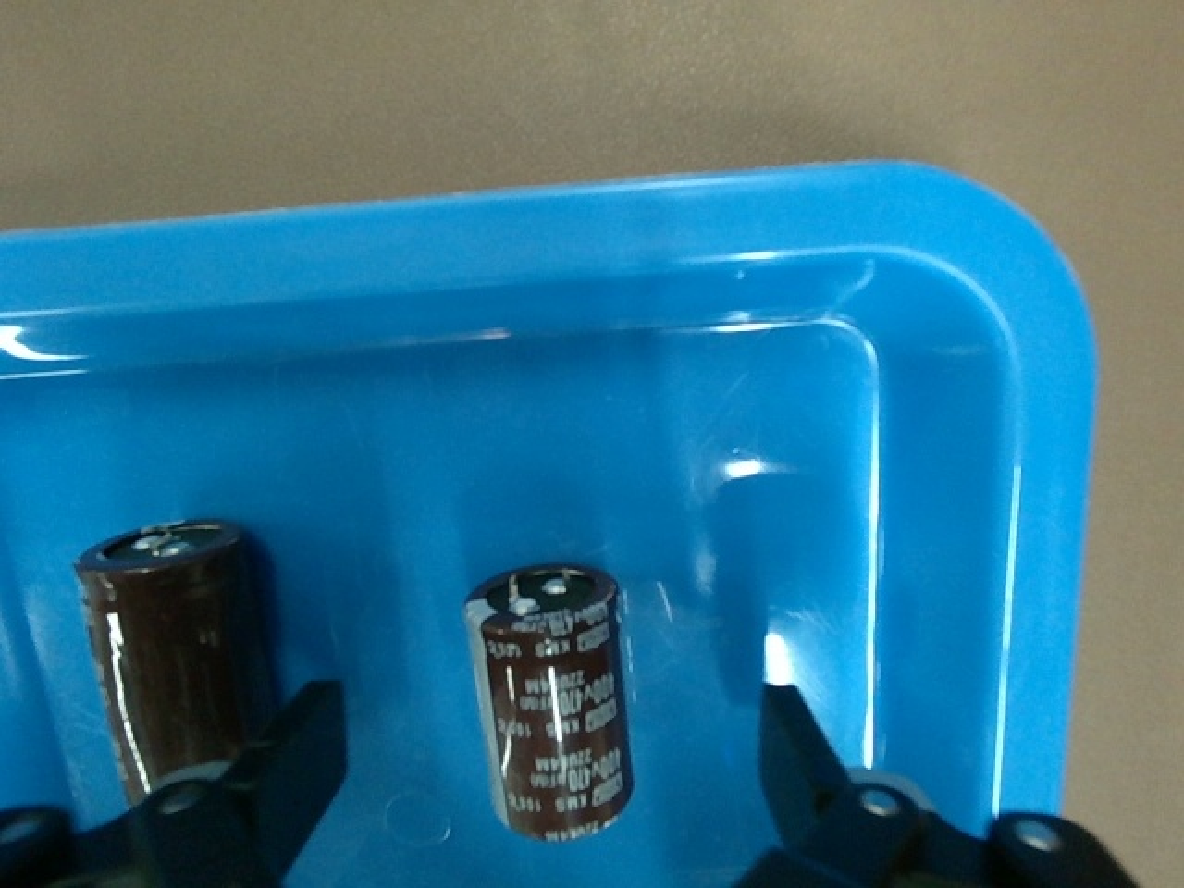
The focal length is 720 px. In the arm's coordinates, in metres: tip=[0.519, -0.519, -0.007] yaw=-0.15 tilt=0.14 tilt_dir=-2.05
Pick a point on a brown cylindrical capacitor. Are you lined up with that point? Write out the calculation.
Brown cylindrical capacitor: at (550, 705)
Where the gripper would land: (552, 722)
Offset right in the picture ~ 0.004 m
Offset up in the picture ~ 0.023 m
Picture right, in the arm's axes = (cos(yaw), sin(yaw)) = (cos(-0.15), sin(-0.15)) = (0.989, -0.149)
Picture up, in the arm's axes = (-sin(yaw), cos(yaw)) = (0.149, 0.989)
Move = offset right * picture right + offset up * picture up = 0.004 * (0.989, -0.149) + 0.023 * (0.149, 0.989) = (0.007, 0.022) m
Goal = tip + move = (0.519, -0.519) + (0.007, 0.022) = (0.526, -0.497) m
Length of the move = sqrt(0.007**2 + 0.022**2) = 0.023 m
Lined up (within 0.02 m)? 0.023 >= 0.02, so no
